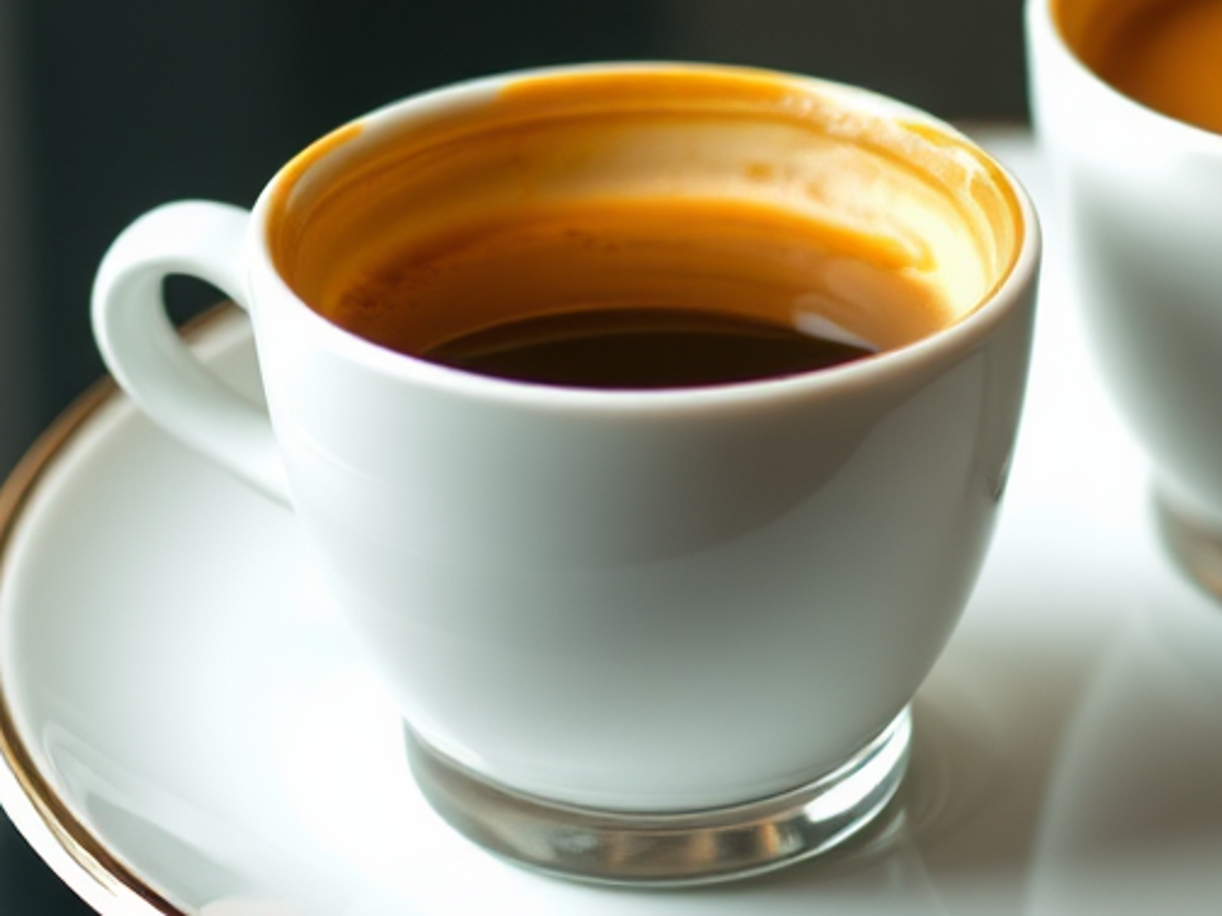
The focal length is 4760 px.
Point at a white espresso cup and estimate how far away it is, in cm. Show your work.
Position in the image: (591, 506)
Edge pixels: (166, 207), (943, 640)
Span in pixels = sqrt((943 - 166)**2 + (640 - 207)**2) = 890 px
Real span ~ 7.5 cm
Distance = focal length * real span / span in pixels = 4760 * 7.5 / 890 = 40.1 cm
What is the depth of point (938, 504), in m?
0.40
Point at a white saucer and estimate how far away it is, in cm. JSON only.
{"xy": [1075, 822], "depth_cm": 41.6}
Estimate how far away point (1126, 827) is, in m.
0.42
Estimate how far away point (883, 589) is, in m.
0.40
